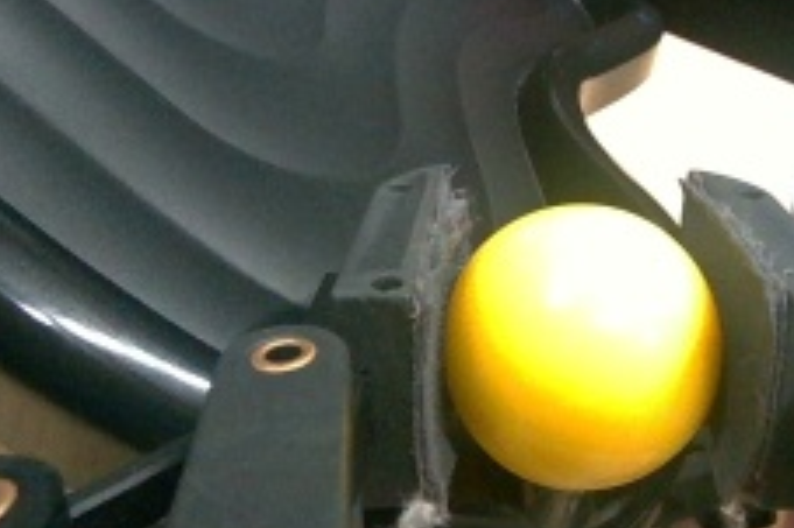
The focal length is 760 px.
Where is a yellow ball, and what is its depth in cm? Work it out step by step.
Pixel: (582, 330)
Opposite edges: (584, 208), (584, 487)
Size in pixels = 487 − 208 = 279 px
Actual size ≈ 3.3 cm
Distance from the camera = focal length × actual size / size in pixels = 760 × 3.3 / 279 = 9.0 cm
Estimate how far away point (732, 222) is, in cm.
8.8
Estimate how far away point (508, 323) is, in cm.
8.5
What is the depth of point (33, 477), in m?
0.06
